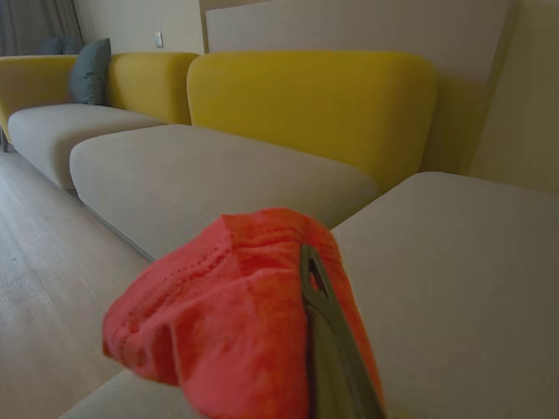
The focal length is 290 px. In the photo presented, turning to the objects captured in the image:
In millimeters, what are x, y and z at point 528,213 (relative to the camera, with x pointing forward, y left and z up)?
(519, -471, -8)

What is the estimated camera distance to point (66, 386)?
64.5cm

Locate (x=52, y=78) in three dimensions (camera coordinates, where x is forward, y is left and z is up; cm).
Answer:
(206.5, 160.6, 92.4)

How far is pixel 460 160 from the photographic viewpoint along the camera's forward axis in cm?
101.9

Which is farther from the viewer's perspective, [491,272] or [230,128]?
[230,128]

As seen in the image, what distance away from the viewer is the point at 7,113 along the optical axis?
1.984 meters

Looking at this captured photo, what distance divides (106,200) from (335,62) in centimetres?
88.6

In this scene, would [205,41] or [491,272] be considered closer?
[491,272]

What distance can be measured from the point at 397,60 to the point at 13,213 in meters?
1.727

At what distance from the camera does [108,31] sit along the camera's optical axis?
8.106ft

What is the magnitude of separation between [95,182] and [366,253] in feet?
3.238

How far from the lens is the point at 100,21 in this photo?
251.3 centimetres

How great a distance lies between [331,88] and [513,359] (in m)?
0.859

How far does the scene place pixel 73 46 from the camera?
8.115ft

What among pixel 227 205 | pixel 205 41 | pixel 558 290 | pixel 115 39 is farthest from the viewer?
pixel 115 39

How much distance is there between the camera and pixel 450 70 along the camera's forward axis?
942mm

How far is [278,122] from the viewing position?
111.3cm

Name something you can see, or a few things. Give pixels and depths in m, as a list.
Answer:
- seat (504, 262): 0.400 m
